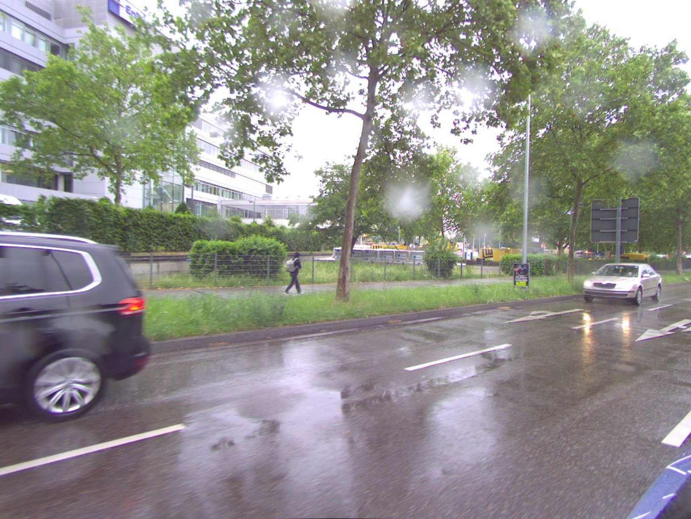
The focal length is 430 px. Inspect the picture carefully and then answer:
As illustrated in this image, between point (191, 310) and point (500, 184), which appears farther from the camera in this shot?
point (500, 184)

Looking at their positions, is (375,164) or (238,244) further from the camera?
(238,244)

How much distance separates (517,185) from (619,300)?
962 centimetres

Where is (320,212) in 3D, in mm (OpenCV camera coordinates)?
(-1803, -3207, 30430)

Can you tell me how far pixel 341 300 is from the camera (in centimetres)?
1144

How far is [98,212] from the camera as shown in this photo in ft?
53.3

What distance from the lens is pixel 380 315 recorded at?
32.7ft

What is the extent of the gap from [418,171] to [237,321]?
882 cm

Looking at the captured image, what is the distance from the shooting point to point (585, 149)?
23.1m

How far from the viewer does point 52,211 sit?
15.0m

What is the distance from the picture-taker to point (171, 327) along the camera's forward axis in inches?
276

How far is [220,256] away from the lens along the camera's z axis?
1872 centimetres

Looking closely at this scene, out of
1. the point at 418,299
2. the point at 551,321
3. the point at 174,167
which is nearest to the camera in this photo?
the point at 551,321

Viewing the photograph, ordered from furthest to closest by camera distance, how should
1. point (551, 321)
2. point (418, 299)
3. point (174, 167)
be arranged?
point (174, 167) → point (418, 299) → point (551, 321)

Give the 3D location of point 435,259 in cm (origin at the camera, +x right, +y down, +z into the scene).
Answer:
(590, 0, 2825)

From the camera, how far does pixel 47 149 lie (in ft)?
85.2

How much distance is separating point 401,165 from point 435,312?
4.75 meters

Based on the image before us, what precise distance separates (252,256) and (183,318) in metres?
12.0

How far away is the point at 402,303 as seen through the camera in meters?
11.4

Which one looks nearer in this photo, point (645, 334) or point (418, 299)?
point (645, 334)

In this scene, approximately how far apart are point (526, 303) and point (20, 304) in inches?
548

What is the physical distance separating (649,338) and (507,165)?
603 inches

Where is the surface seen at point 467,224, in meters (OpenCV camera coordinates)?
(14.47, -4.04, 51.21)
